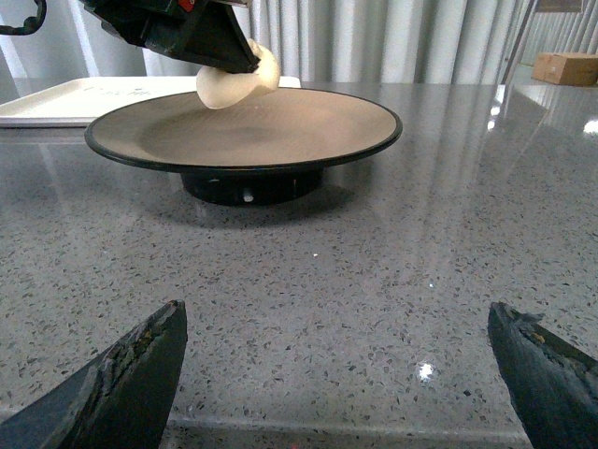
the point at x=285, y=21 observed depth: 64.2 centimeters.
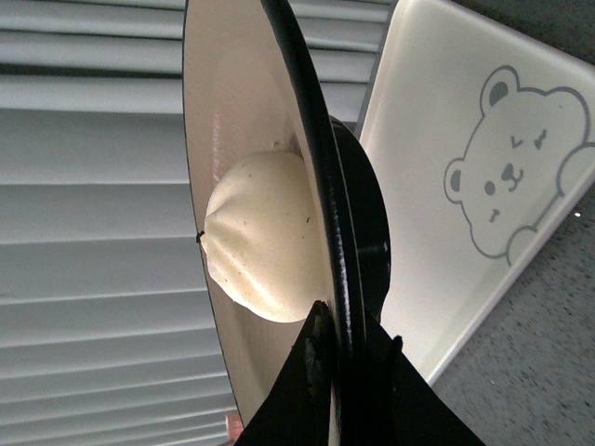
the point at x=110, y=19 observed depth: 31.6 centimeters.
